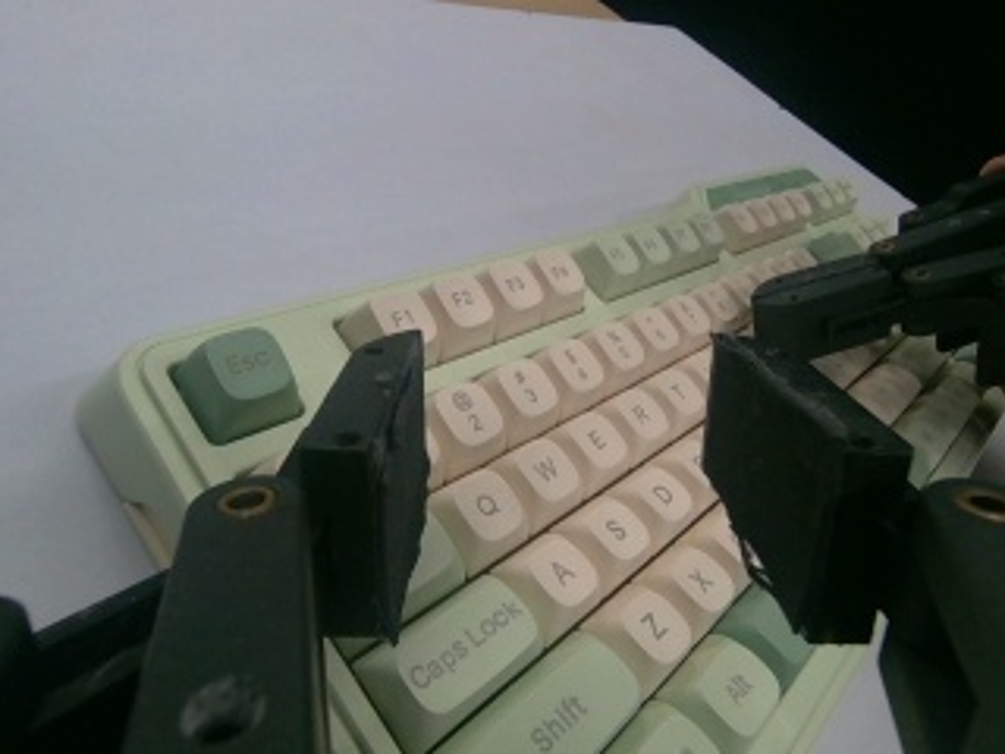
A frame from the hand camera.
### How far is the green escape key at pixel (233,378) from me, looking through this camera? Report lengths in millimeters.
125 mm

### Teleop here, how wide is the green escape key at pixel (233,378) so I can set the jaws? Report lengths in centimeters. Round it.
2 cm

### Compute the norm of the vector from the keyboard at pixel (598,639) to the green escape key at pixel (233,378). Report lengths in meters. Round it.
0.08 m

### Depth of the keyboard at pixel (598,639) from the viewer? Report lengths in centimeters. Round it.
13 cm

